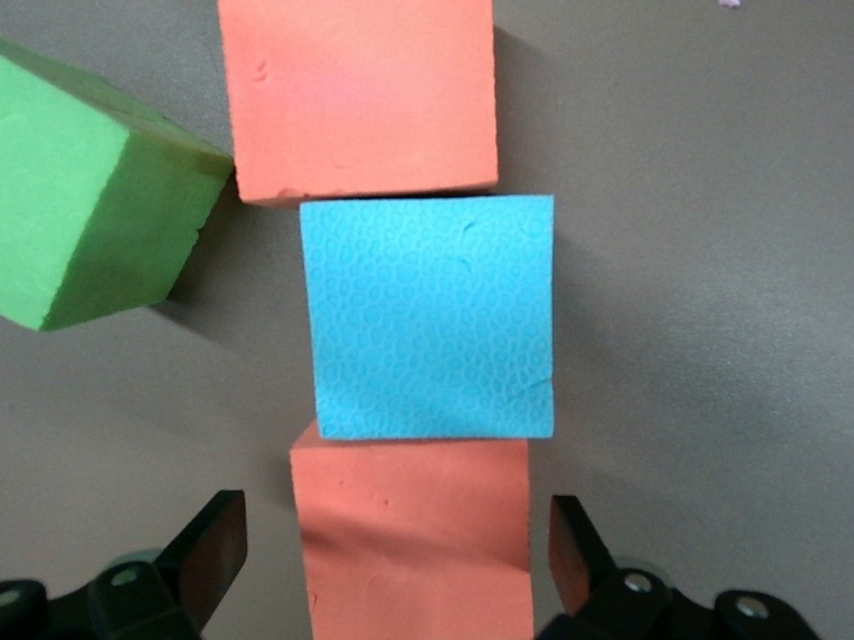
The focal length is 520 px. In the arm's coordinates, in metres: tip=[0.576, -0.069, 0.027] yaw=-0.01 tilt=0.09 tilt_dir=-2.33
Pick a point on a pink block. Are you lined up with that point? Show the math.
Pink block: at (414, 526)
Spot straight below the gripper: (398, 521)
Error right in the image ≈ 0.008 m
Error up in the image ≈ 0.014 m
Image right, in the arm's axes = (cos(yaw), sin(yaw)) = (cos(-0.01), sin(-0.01)) = (1.000, -0.010)
Image up, in the arm's axes = (-sin(yaw), cos(yaw)) = (0.010, 1.000)
Move = error right * image right + error up * image up = 0.008 * (1.000, -0.010) + 0.014 * (0.010, 1.000) = (0.008, 0.014) m
Target = tip + move = (0.576, -0.069) + (0.008, 0.014) = (0.584, -0.055) m
Distance to move = sqrt(0.008^2 + 0.014^2) = 0.016 m
Lined up (within 0.02 m)? 0.016 < 0.02, so yes
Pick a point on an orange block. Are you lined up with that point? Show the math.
Orange block: at (366, 96)
Spot straight below the gripper: (398, 521)
Error right in the image ≈ 0.000 m
Error up in the image ≈ 0.121 m
Image right, in the arm's axes = (cos(yaw), sin(yaw)) = (cos(-0.01), sin(-0.01)) = (1.000, -0.010)
Image up, in the arm's axes = (-sin(yaw), cos(yaw)) = (0.010, 1.000)
Move = error right * image right + error up * image up = 0.000 * (1.000, -0.010) + 0.121 * (0.010, 1.000) = (0.001, 0.121) m
Target = tip + move = (0.576, -0.069) + (0.001, 0.121) = (0.577, 0.052) m
Distance to move = sqrt(0.001^2 + 0.121^2) = 0.121 m
Lined up (within 0.02 m)? 0.121 >= 0.02, so no
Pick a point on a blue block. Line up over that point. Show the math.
Blue block: at (431, 290)
Spot straight below the gripper: (398, 521)
Error right in the image ≈ 0.014 m
Error up in the image ≈ 0.076 m
Image right, in the arm's axes = (cos(yaw), sin(yaw)) = (cos(-0.01), sin(-0.01)) = (1.000, -0.010)
Image up, in the arm's axes = (-sin(yaw), cos(yaw)) = (0.010, 1.000)
Move = error right * image right + error up * image up = 0.014 * (1.000, -0.010) + 0.076 * (0.010, 1.000) = (0.015, 0.076) m
Target = tip + move = (0.576, -0.069) + (0.015, 0.076) = (0.591, 0.007) m
Distance to move = sqrt(0.015^2 + 0.076^2) = 0.077 m
Already lined up (within 0.02 m)? 0.077 >= 0.02, so no
